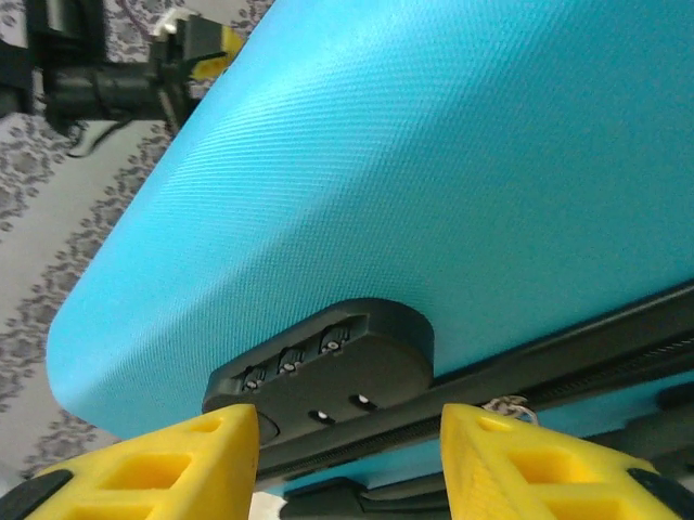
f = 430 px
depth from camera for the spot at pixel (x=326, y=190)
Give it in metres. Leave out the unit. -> 0.087
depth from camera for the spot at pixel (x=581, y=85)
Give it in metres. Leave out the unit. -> 0.069
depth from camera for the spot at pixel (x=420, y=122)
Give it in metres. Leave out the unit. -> 0.077
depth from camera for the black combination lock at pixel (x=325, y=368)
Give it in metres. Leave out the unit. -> 0.106
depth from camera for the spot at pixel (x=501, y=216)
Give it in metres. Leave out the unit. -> 0.086
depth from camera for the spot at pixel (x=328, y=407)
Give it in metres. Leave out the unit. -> 0.116
